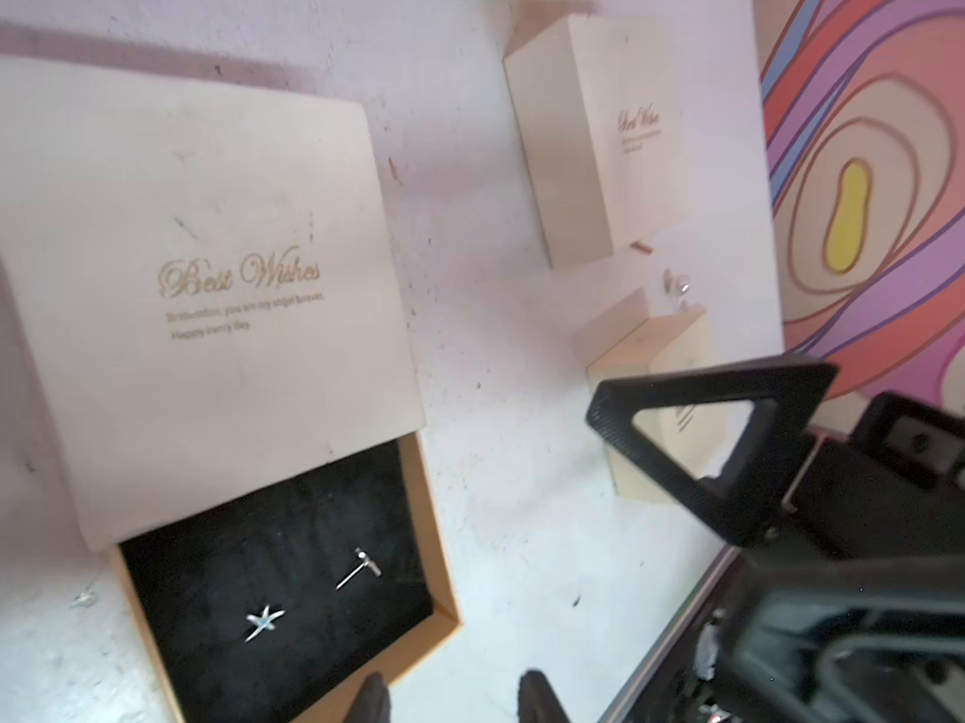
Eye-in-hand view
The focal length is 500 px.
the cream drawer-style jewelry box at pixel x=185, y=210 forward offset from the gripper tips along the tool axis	6.0 cm
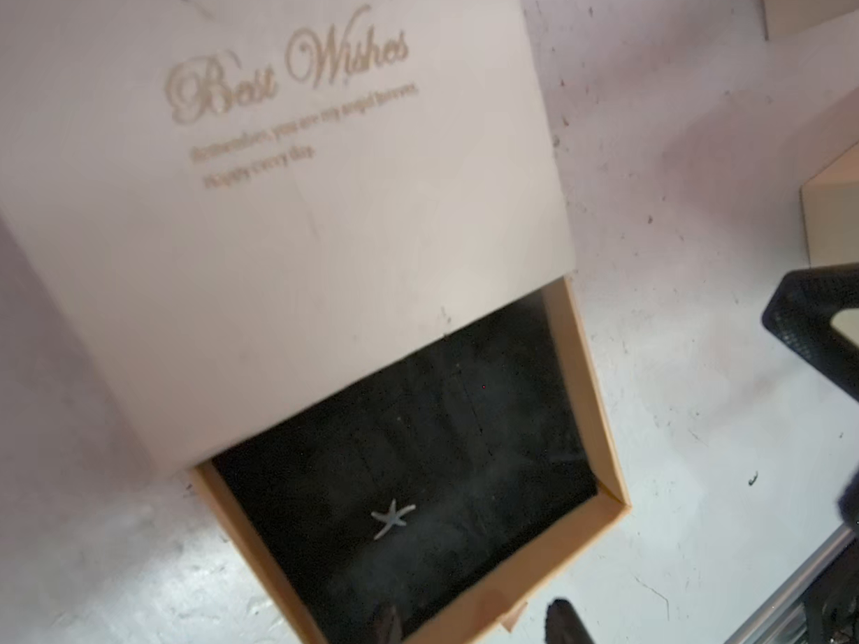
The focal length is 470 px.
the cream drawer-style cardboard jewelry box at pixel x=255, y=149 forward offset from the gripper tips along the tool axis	2.0 cm
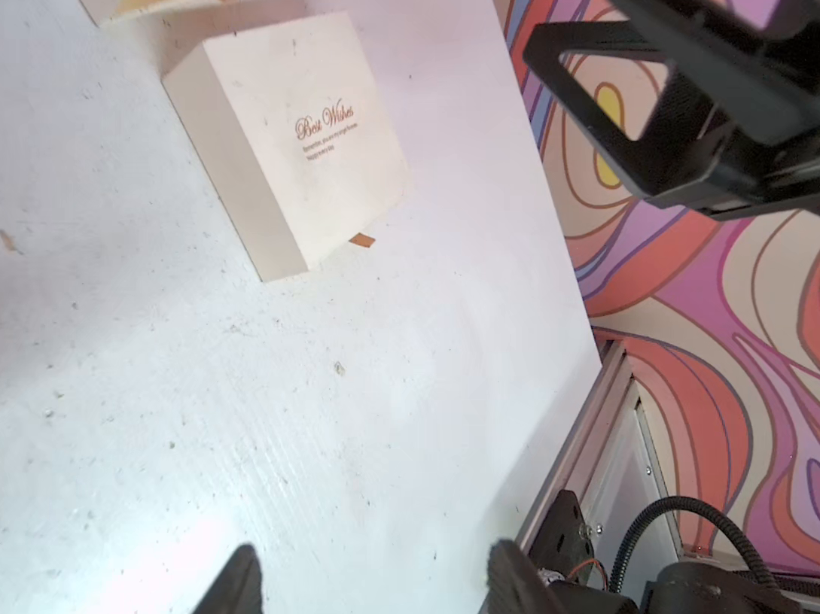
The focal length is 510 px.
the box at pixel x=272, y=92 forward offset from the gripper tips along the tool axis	15.9 cm
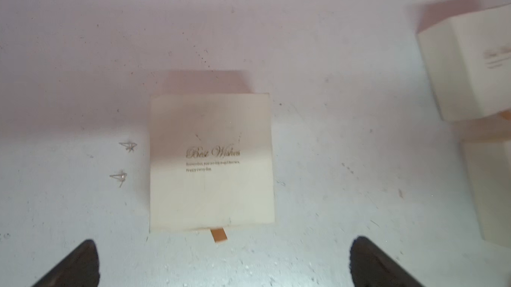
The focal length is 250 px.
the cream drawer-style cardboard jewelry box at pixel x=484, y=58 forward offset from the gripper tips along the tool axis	16.4 cm
